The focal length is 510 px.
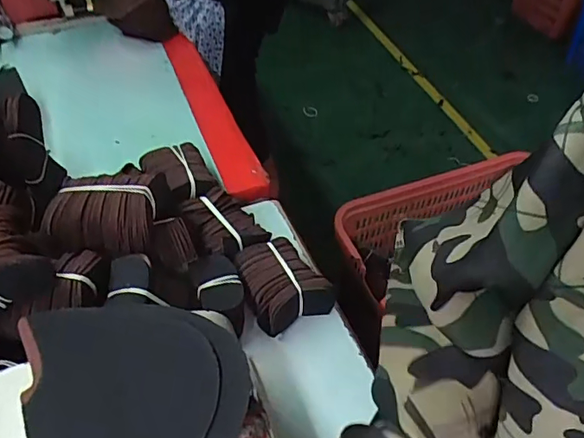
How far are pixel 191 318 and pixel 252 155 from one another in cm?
35.9

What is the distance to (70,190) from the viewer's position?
0.49 m

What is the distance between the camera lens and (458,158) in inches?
79.68

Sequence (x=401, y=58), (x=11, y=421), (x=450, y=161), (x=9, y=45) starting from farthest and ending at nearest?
(x=401, y=58), (x=450, y=161), (x=9, y=45), (x=11, y=421)

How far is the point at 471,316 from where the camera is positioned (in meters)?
0.28

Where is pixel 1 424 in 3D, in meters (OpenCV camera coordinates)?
(-0.200, 0.141, 0.355)

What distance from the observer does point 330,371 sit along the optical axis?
0.54 metres

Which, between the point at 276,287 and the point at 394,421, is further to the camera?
the point at 276,287

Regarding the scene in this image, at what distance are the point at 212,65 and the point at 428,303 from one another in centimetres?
79.6

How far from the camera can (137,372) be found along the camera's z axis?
37.3 cm

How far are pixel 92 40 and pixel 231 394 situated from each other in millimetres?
775

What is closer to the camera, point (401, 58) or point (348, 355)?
point (348, 355)

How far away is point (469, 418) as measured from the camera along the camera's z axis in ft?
0.92

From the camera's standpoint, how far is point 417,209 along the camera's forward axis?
137.9 centimetres

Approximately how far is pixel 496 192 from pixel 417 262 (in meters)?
0.08

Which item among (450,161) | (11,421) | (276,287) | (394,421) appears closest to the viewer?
(394,421)

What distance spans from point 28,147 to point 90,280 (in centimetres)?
22.3

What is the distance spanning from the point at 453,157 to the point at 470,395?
183.1 cm

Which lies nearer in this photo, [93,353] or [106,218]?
[93,353]

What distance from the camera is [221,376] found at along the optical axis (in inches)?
14.79

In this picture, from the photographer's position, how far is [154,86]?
869mm

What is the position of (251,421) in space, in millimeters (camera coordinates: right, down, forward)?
(-29, 145, 369)

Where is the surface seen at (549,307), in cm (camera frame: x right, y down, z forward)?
(12.4, 4.3, 24.7)
